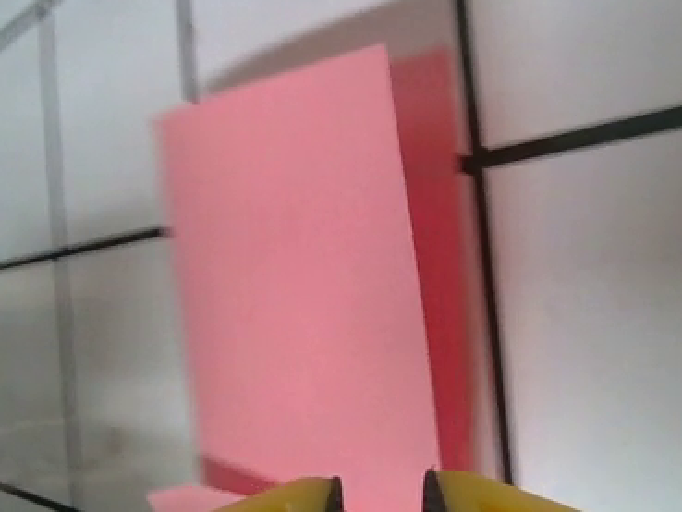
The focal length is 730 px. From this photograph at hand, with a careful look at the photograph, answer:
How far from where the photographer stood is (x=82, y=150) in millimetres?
268

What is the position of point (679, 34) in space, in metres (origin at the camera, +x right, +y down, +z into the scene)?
(0.054, -0.035, 0.113)

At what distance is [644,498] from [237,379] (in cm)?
11.0

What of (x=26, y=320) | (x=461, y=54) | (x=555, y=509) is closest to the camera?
(x=555, y=509)

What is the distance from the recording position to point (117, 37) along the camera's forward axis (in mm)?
247

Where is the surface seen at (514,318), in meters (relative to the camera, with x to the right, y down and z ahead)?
(0.033, 0.012, 0.138)

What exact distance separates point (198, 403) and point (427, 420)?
8.4 cm

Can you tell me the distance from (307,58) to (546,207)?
0.247ft

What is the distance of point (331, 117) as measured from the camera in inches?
6.51

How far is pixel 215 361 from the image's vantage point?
0.671 ft

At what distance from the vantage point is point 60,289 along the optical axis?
0.943 feet

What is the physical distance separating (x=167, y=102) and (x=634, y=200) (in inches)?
5.96

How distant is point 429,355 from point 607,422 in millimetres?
40

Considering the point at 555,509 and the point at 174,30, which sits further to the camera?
the point at 174,30

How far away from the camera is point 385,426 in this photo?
0.161 meters

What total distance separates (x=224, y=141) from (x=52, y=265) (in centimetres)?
13.4

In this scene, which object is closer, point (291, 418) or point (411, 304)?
point (411, 304)

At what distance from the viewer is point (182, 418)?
0.739ft

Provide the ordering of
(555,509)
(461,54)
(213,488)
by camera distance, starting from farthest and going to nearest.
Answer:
1. (213,488)
2. (461,54)
3. (555,509)

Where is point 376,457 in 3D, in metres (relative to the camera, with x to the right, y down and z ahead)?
(0.008, 0.045, 0.164)

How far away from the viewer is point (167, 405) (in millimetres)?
231

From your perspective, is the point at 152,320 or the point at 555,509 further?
the point at 152,320

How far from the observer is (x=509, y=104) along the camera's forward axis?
5.38 inches
